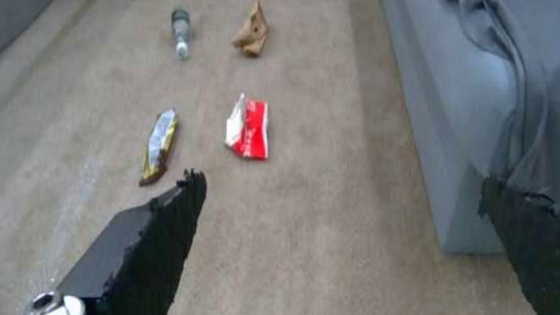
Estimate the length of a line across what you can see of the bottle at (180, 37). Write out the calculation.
Real span: about 15.0 cm
Edges: (180, 8), (180, 58)
Apparent span = 58 - 8 = 50 px
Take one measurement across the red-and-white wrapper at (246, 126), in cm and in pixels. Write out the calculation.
Real span: about 9.8 cm
Edges: (226, 126), (267, 126)
Apparent span = 267 - 226 = 41 px
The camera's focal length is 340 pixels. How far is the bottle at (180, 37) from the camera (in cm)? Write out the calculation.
Depth = focal length * real span / apparent span = 340 * 15.0 / 50 = 102.0 cm
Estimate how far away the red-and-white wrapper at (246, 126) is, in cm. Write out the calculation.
Depth = focal length * real span / apparent span = 340 * 9.8 / 41 = 81.3 cm
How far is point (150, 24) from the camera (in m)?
1.187
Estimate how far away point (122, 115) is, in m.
0.896
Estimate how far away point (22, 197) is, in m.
0.738
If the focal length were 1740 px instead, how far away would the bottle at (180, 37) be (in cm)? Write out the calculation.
Depth = focal length * real span / apparent span = 1740 * 15.0 / 50 = 522.0 cm
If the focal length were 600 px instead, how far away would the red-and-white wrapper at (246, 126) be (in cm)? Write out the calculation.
Depth = focal length * real span / apparent span = 600 * 9.8 / 41 = 143.4 cm
